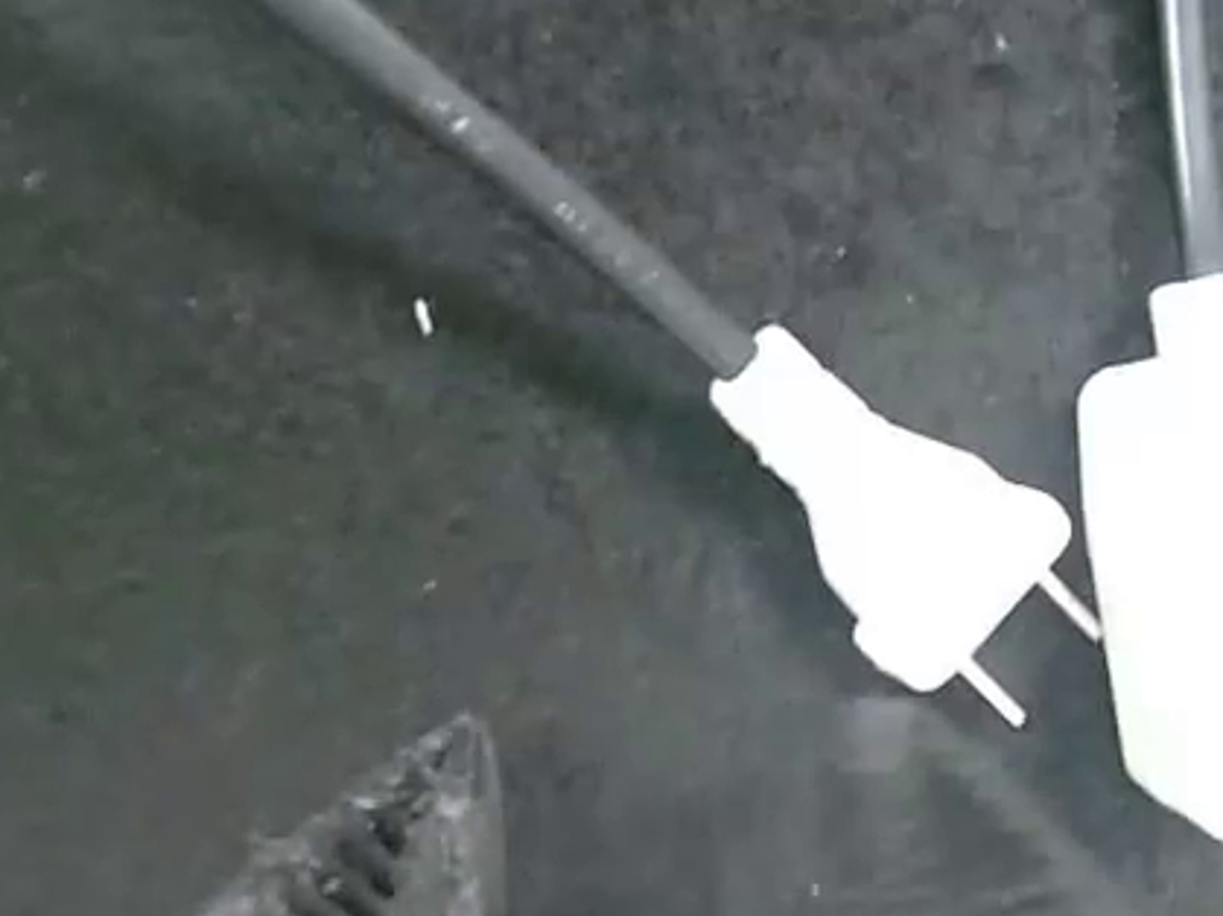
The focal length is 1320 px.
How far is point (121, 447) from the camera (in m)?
0.132
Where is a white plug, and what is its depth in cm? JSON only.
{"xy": [935, 546], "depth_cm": 13.2}
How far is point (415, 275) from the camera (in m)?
0.133
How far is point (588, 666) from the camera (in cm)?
14.4
